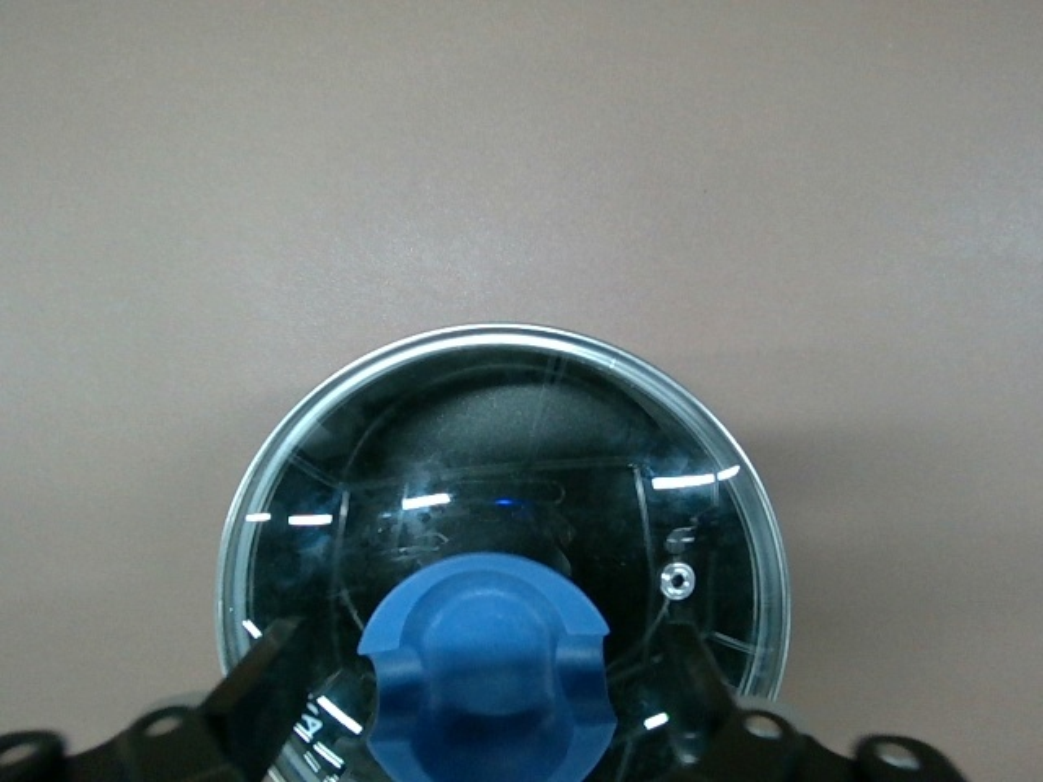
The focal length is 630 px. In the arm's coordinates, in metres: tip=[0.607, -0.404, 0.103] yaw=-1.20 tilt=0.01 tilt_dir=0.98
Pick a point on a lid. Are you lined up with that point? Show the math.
Lid: at (504, 538)
Going straight down, the gripper lands at: (486, 636)
Gap right in the picture: about 0.003 m
Gap up in the picture: about 0.014 m
Picture right, in the arm's axes = (cos(yaw), sin(yaw)) = (cos(-1.20), sin(-1.20)) = (0.362, -0.932)
Picture up, in the arm's axes = (-sin(yaw), cos(yaw)) = (0.932, 0.362)
Move = gap right * picture right + gap up * picture up = 0.003 * (0.362, -0.932) + 0.014 * (0.932, 0.362) = (0.014, 0.002) m
Target = tip + move = (0.607, -0.404) + (0.014, 0.002) = (0.621, -0.402) m
Distance to move = sqrt(0.014^2 + 0.002^2) = 0.014 m
Lined up (within 0.02 m)? 0.014 < 0.02, so yes
